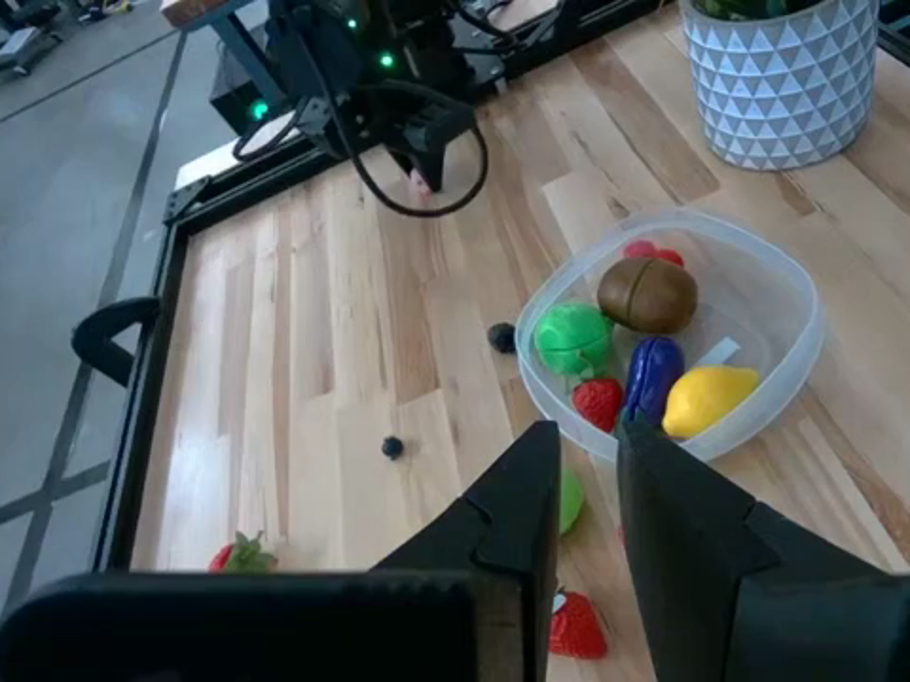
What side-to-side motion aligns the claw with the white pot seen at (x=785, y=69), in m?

right by 0.150 m

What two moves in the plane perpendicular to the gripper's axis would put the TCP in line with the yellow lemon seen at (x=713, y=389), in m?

right by 0.081 m, then down by 0.078 m

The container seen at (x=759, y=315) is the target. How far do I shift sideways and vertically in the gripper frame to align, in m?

right by 0.133 m, then down by 0.065 m

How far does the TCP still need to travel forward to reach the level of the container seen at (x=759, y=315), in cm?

29.7 cm

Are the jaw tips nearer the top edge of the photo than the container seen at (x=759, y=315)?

no

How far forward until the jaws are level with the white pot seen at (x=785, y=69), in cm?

34.9 cm

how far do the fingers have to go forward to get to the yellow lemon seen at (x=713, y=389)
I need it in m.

0.206 m

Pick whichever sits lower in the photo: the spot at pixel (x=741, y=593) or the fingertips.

the spot at pixel (x=741, y=593)

